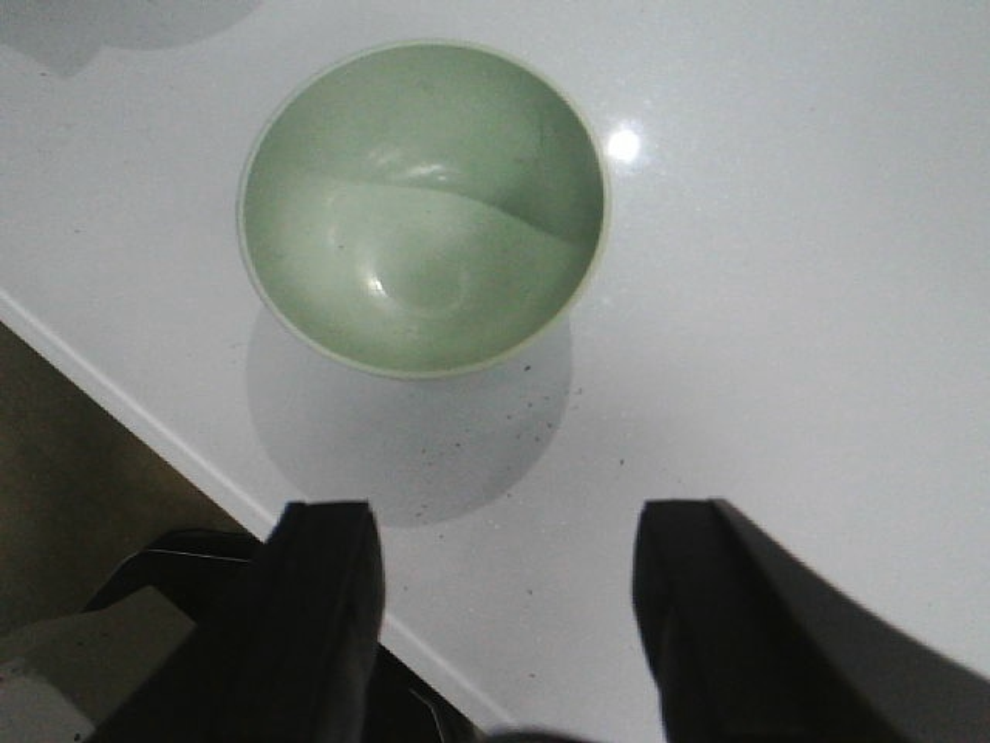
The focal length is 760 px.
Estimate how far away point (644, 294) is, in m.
0.33
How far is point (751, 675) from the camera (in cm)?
7.9
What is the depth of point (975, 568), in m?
0.30
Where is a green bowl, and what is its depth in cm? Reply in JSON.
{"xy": [421, 209], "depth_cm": 32.5}
